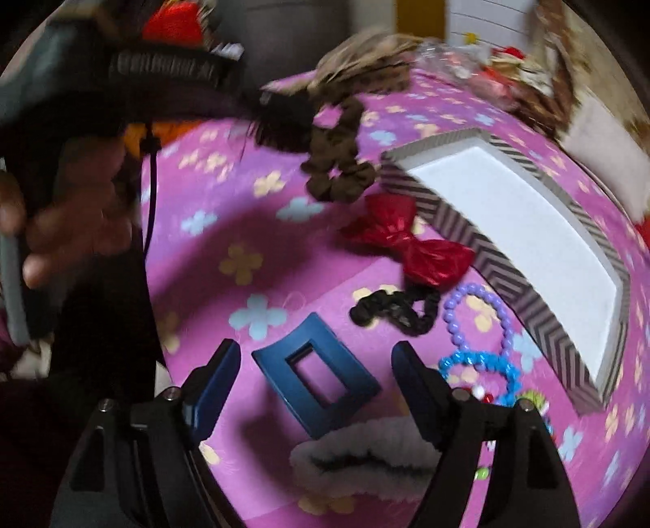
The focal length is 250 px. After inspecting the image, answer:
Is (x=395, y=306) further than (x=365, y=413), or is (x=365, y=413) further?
(x=395, y=306)

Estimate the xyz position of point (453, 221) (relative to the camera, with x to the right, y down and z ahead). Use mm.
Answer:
(116, -46, 179)

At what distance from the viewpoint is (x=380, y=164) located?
0.226 m

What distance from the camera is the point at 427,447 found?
0.289 feet

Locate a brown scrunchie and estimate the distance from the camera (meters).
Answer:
(337, 163), 0.128 meters

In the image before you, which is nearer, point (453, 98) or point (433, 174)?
point (433, 174)

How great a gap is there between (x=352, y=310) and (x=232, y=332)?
90 mm

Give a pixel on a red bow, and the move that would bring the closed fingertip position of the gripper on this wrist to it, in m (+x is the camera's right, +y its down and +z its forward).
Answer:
[410, 244], offset (0.070, -0.061, 0.041)

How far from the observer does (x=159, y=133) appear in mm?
368

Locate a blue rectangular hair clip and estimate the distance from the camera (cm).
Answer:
(317, 382), 15.4 cm

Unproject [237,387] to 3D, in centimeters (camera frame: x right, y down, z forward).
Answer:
(-5.3, 7.6, 15.5)

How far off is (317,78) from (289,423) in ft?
0.709

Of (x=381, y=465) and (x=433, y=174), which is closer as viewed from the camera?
(x=381, y=465)

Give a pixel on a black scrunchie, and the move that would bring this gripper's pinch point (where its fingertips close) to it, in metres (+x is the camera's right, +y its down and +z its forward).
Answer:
(394, 311), offset (0.054, -0.014, 0.032)

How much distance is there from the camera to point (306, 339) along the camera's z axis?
157 millimetres

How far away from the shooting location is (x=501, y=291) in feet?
0.527

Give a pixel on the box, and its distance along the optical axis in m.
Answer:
(508, 268), 0.145 m

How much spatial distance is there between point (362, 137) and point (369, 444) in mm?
355

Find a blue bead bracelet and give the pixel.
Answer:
(479, 362)

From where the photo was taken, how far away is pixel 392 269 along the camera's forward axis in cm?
19.3

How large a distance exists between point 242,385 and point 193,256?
13.4 centimetres

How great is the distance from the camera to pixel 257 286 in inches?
7.76

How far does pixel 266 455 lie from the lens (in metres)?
0.129
